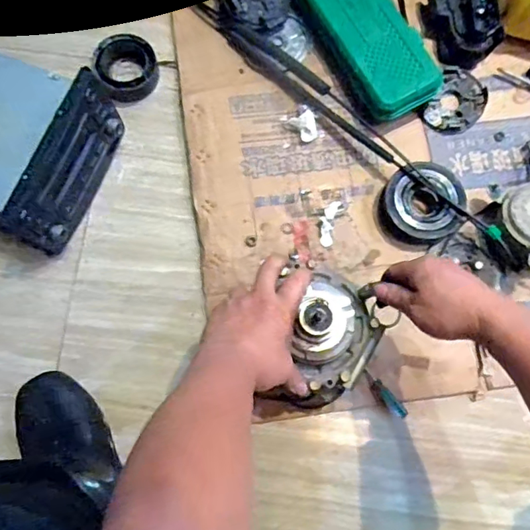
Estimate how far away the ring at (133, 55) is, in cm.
73.1
